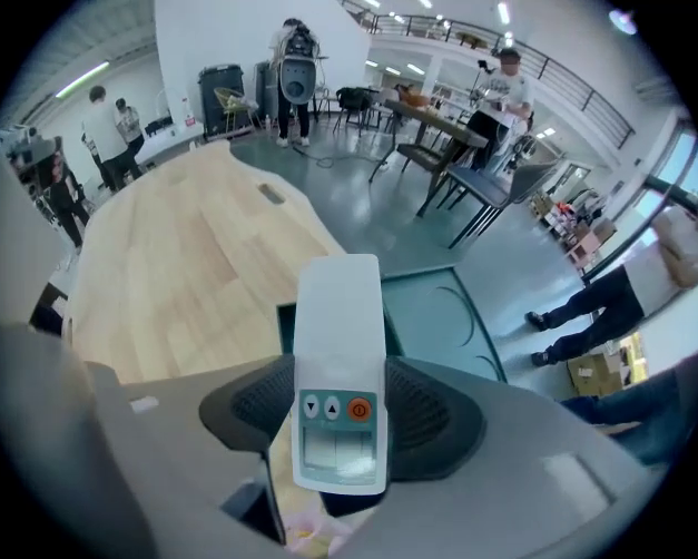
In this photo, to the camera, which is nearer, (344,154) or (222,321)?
(222,321)

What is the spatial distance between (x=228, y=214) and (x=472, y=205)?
178.3 centimetres

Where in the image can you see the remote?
(336, 330)

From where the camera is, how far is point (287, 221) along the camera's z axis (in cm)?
32.7

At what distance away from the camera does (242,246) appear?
0.931ft

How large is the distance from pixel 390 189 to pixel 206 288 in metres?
1.355

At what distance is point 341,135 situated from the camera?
1842 millimetres

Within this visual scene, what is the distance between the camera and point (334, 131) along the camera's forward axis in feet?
6.284

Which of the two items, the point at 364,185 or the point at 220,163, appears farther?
the point at 364,185

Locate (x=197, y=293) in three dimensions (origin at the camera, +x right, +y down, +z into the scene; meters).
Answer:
(-0.257, 0.024, 0.229)

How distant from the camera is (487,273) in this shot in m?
0.915

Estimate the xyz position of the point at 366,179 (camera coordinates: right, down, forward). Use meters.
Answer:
(0.151, -0.827, 1.278)

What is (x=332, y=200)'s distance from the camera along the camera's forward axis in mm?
1092

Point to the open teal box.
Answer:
[442, 319]

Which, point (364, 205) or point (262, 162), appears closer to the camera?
point (364, 205)

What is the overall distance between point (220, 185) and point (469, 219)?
5.121 ft

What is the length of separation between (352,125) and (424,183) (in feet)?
6.258

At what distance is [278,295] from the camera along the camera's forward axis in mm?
244

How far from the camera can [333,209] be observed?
104.6 cm
